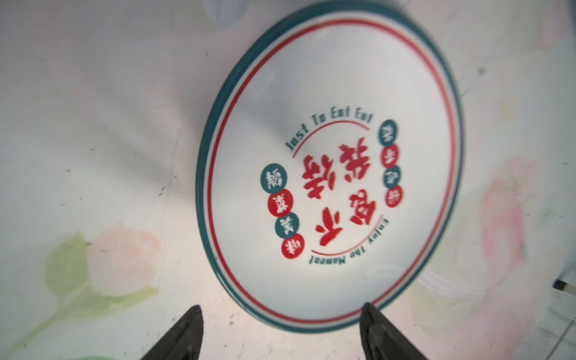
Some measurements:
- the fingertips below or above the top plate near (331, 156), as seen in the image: below
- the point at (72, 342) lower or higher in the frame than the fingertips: lower
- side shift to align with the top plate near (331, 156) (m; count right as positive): 0.036
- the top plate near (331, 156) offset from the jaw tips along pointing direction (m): 0.080
